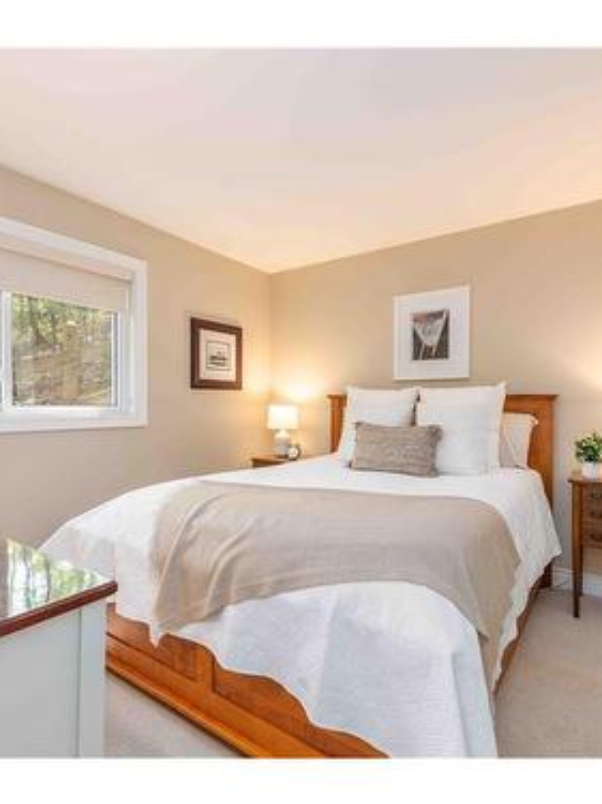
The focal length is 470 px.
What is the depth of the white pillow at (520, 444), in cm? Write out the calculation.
Opposite edges: (521, 412), (515, 467)
Physical span ~ 34.0 cm
Span in the image = sqrt((521 - 515)**2 + (467 - 412)**2) = 55 px
Distance = focal length * physical span / span in the image = 470 * 34.0 / 55 = 290.5 cm
